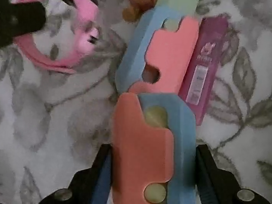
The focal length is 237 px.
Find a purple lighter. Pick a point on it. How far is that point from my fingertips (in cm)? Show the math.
Where the fingertips would meet: at (153, 153), depth ≈ 12.9 cm
Purple lighter: at (204, 64), depth ≈ 15.2 cm
Ahead = object depth - fingertip depth = 15.2 - 12.9 = 2.3 cm
Right of the fingertips ≈ 3.4 cm
Down from the fingertips ≈ -5.2 cm
Straight-line distance = √(ahead² + right² + down²) = √(2.3² + 3.4² + (-5.2)²) = 6.6 cm
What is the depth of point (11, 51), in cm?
21.0
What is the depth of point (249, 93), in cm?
14.9
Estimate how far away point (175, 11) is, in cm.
15.2
